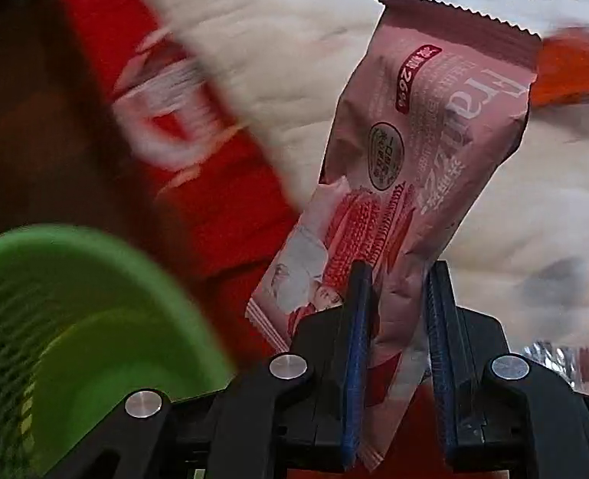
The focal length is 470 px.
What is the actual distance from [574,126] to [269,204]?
0.212 m

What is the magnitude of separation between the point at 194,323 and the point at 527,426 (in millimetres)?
250

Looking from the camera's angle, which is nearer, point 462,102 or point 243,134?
point 462,102

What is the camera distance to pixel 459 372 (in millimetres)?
82

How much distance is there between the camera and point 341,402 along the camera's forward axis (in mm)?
77

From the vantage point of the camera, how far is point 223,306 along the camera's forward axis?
1.095ft

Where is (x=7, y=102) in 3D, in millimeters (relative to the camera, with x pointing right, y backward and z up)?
(-792, -1062, 312)

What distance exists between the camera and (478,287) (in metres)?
0.219

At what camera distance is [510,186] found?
0.773 ft

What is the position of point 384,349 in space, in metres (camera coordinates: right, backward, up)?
(0.022, -0.120, -0.029)

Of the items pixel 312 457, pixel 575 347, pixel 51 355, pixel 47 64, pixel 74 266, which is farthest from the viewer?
pixel 47 64

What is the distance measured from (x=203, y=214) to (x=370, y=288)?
25.1 cm

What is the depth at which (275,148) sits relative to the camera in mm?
309

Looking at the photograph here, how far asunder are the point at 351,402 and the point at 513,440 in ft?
0.091

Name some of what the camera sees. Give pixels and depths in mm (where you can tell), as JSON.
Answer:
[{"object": "orange wrapper", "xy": [580, 70], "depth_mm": 245}, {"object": "pink snack wrapper", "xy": [419, 152], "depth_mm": 112}, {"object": "green mesh basket", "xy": [13, 336]}]

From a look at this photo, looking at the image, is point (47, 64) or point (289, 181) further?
point (47, 64)

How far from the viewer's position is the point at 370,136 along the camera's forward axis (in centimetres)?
13.0

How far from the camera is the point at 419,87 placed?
0.109 metres
